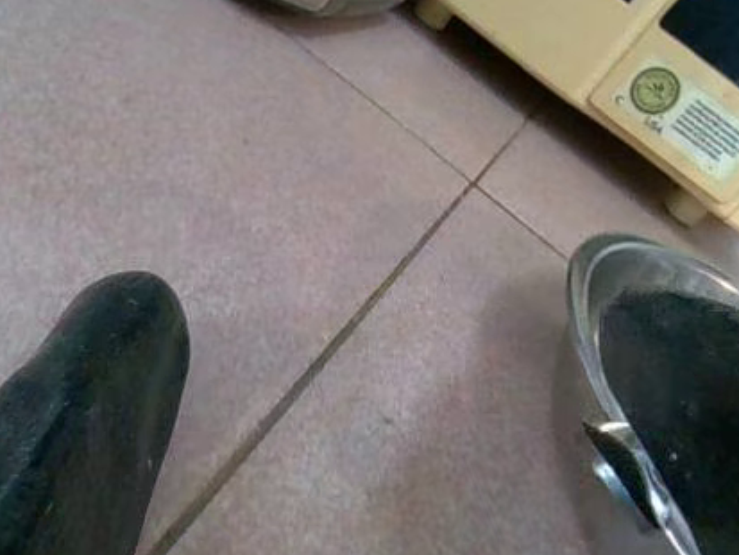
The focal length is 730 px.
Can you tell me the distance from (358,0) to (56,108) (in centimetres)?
14.8

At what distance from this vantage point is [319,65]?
0.25 meters

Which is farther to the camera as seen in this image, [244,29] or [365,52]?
[365,52]

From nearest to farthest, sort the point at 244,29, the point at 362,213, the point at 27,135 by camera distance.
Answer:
1. the point at 27,135
2. the point at 362,213
3. the point at 244,29

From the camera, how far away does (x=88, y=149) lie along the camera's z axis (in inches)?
5.87

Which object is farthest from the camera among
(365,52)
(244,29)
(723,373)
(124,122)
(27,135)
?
(365,52)

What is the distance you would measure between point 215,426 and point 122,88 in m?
0.09

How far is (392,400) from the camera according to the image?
0.482 ft

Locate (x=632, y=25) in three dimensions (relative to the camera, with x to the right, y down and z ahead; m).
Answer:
(0.107, -0.103, 0.295)

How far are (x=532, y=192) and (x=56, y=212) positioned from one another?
0.613 feet

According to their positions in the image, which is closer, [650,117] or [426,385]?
[426,385]

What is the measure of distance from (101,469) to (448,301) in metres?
0.12

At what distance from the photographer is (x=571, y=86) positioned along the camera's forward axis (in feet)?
1.02

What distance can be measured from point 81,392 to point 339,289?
3.83 inches

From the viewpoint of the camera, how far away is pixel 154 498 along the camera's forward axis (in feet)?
0.34

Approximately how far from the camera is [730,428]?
0.253 feet

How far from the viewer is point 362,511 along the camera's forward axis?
123 mm

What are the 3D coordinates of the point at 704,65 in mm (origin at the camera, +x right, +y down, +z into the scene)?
(135, -86, 293)

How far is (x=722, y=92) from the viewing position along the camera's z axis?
29.5 cm

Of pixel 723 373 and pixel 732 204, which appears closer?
pixel 723 373

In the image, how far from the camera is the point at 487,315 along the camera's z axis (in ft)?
0.63

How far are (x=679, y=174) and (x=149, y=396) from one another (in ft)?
0.96

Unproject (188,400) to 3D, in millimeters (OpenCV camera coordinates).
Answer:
(-30, 20, 119)
